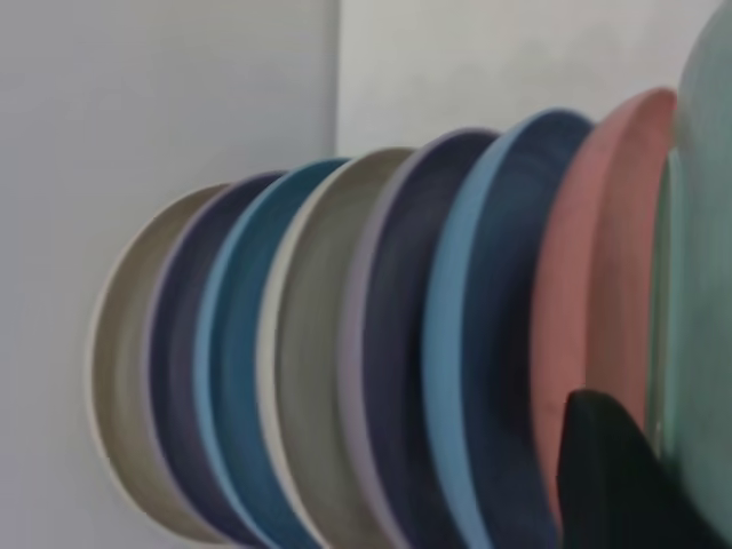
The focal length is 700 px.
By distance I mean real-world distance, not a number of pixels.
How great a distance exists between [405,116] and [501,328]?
0.26m

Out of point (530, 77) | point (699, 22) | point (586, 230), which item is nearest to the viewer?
point (586, 230)

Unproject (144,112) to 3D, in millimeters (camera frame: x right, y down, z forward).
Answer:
(-149, -111, 458)

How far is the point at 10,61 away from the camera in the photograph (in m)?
0.40

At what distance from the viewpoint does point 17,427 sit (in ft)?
1.33

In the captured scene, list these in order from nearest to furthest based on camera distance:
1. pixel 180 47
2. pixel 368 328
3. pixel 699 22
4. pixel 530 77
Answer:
pixel 368 328, pixel 699 22, pixel 530 77, pixel 180 47

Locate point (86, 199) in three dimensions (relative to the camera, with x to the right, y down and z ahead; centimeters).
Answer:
(-17.6, -5.1, 43.3)

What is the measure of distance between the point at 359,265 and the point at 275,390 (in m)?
0.07

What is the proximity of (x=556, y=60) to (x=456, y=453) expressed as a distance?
0.27 metres

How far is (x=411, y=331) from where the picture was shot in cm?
27.0

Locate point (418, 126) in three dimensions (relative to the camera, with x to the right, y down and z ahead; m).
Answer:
(0.029, -0.105, 0.470)

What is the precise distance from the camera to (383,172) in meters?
0.32

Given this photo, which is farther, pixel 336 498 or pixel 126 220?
pixel 126 220

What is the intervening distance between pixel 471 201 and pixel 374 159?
3.58 inches

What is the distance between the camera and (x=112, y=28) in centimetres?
44.7

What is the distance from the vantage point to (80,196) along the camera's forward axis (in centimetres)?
43.1

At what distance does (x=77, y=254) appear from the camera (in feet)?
1.41

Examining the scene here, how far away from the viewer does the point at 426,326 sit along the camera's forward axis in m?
0.24

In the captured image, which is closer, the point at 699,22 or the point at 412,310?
the point at 412,310

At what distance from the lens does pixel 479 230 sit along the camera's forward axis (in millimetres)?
237

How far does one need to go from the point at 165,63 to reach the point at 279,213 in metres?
0.21

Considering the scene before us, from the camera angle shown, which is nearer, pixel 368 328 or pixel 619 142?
pixel 619 142

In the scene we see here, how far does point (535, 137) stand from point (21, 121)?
300 millimetres
